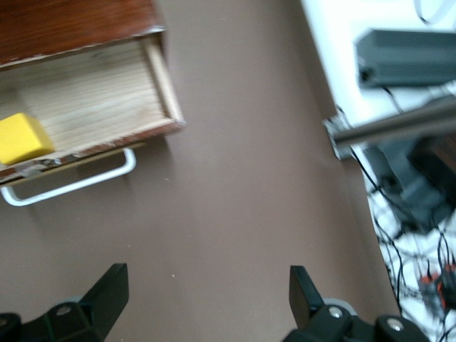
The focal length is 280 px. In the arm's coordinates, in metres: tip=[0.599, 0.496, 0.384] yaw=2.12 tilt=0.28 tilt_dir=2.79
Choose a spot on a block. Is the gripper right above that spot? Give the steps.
Block: pixel (22, 137)
Going straight down, the gripper lands at: (179, 213)
Offset right in the picture ≈ -0.201 m
Offset up in the picture ≈ 0.116 m
Picture right, in the arm's axes = (cos(yaw), sin(yaw)) = (cos(2.12), sin(2.12)) = (-0.522, 0.853)
Picture up, in the arm's axes = (-sin(yaw), cos(yaw)) = (-0.853, -0.522)
Move = offset right · picture right + offset up · picture up = -0.201 · (-0.522, 0.853) + 0.116 · (-0.853, -0.522) = (0.006, -0.232) m
New position = tip + move = (0.599, 0.496) + (0.006, -0.232) = (0.605, 0.264) m
Length of the move = √(0.006² + (-0.232)²) = 0.232 m
Lined up (within 0.02 m)? 0.232 ≥ 0.02, so no
